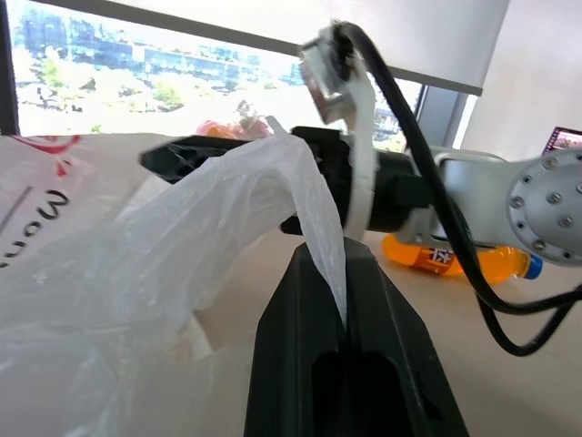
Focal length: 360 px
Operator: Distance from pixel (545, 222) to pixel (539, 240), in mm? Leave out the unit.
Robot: 11
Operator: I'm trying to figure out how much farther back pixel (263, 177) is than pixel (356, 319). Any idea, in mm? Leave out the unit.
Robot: 40
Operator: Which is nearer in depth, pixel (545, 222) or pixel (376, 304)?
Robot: pixel (376, 304)
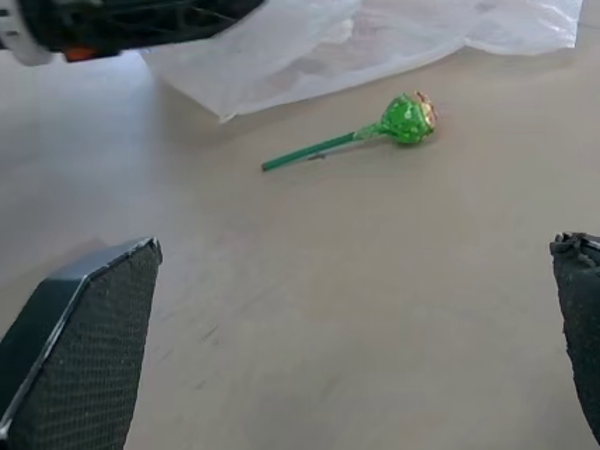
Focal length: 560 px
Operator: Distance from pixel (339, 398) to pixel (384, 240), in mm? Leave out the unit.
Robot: 68
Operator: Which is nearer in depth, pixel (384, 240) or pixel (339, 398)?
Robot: pixel (339, 398)
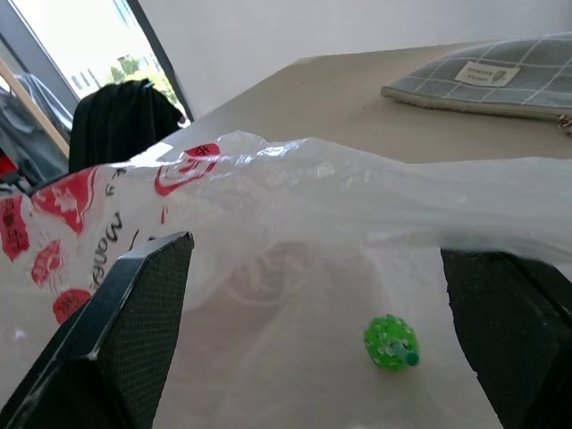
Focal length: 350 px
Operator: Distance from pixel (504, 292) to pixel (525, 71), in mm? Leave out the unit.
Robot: 290
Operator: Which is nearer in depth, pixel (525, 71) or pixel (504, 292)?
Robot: pixel (504, 292)
